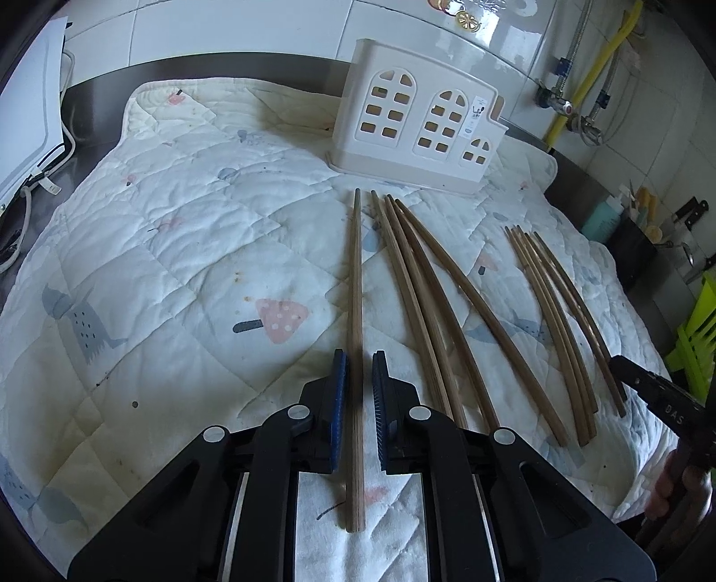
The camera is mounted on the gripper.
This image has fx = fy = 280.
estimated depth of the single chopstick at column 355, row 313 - 14.4 cm
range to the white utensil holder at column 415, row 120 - 23.2 cm
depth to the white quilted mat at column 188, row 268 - 13.5 cm
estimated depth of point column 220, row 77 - 24.7 cm
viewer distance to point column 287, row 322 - 13.2 cm
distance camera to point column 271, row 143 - 28.0 cm
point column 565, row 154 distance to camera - 45.1 cm
